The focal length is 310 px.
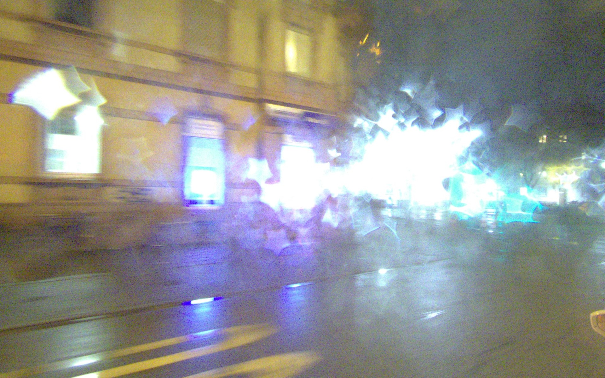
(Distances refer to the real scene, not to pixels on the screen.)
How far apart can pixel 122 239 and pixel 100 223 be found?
26.0 inches

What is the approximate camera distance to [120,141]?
8528mm

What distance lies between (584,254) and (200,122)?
11345mm

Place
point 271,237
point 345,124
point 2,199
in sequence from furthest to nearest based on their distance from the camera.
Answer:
point 345,124 → point 271,237 → point 2,199

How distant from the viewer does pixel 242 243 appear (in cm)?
930

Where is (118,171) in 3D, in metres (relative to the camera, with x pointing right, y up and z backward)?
(-5.11, 0.52, -8.52)

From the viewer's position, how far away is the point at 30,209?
7.53 meters

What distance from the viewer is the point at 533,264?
6989 millimetres

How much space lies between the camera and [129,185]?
865 centimetres

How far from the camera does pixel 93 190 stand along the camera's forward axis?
8220 mm

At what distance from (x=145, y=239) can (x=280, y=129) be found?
5396mm

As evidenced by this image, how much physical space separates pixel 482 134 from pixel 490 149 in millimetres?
3094

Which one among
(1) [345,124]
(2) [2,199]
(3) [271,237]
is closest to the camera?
(2) [2,199]

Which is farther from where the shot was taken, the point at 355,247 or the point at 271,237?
the point at 271,237

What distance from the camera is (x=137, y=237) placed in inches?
333

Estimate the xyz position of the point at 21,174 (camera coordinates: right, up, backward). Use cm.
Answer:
(-683, 39, -748)

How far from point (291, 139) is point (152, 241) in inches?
222

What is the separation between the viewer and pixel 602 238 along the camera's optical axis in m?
11.6

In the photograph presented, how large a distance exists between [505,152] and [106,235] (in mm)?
64156

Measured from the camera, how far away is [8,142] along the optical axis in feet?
24.1

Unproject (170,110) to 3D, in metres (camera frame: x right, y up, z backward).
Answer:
(-3.97, 2.29, -9.19)

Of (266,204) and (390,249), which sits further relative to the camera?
(266,204)
